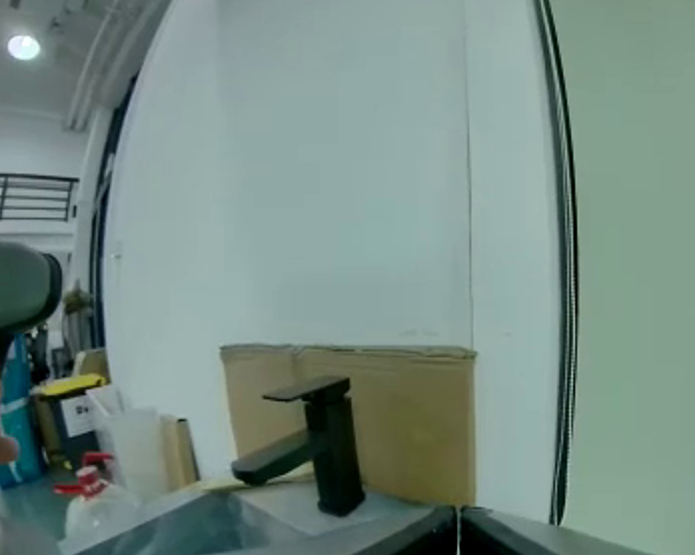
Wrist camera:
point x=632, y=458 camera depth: 11.3 inches
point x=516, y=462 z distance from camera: 10.6 inches
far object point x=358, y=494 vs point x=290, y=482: point x=290, y=482
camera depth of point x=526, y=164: 12.1 inches
